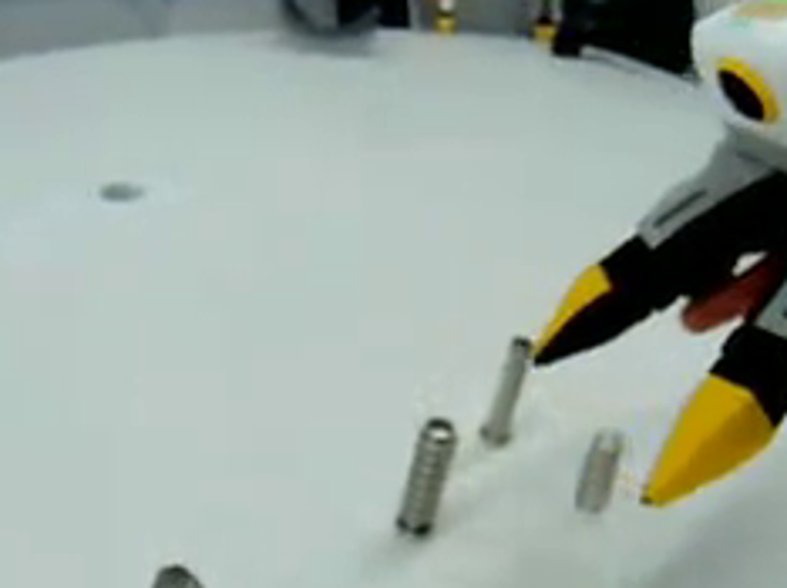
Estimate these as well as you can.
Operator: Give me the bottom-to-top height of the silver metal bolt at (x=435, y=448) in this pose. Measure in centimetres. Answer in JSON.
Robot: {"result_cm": 5.7}
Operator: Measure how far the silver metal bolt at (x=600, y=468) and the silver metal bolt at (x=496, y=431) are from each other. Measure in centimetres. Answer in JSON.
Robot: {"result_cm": 5.6}
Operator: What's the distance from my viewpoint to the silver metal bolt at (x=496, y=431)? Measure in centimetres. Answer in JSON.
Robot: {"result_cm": 35.7}
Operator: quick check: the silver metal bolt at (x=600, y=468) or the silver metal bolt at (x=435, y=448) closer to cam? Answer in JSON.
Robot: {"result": "silver metal bolt at (x=435, y=448)"}
